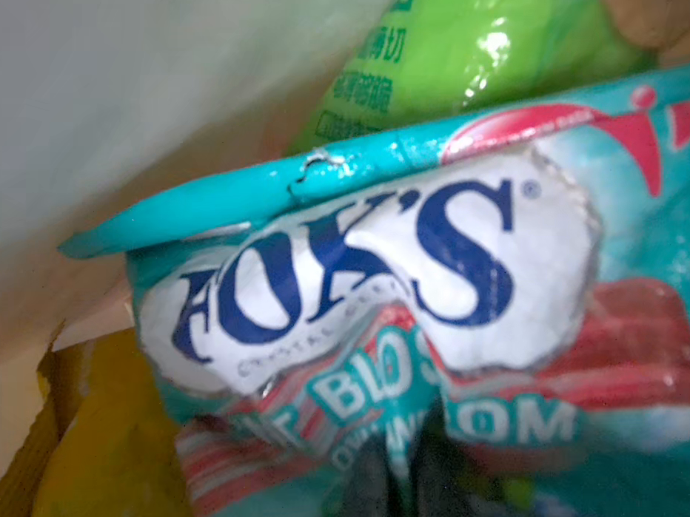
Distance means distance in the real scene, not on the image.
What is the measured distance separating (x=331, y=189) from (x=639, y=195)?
0.054m

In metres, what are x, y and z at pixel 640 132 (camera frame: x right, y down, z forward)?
(0.047, -0.019, 0.072)

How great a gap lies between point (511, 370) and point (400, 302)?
0.021 m

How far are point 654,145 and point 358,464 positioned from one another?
7.0cm

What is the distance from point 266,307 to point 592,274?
56 millimetres

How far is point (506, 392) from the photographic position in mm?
84

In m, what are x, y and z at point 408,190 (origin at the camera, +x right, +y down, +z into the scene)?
(0.011, -0.011, 0.083)

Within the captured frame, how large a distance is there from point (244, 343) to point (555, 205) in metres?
0.059

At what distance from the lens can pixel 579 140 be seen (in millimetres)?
75

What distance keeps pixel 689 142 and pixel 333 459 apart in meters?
0.079

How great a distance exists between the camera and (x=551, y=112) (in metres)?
0.077

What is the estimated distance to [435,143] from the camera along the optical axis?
0.085 metres

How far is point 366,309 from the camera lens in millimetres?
89

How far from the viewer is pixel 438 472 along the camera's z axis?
8.7cm

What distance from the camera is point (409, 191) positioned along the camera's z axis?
3.27 inches

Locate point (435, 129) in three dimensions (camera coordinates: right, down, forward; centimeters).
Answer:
(1.6, -2.1, 8.4)

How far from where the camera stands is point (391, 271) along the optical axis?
8.4cm

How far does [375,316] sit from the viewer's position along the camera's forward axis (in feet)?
0.293
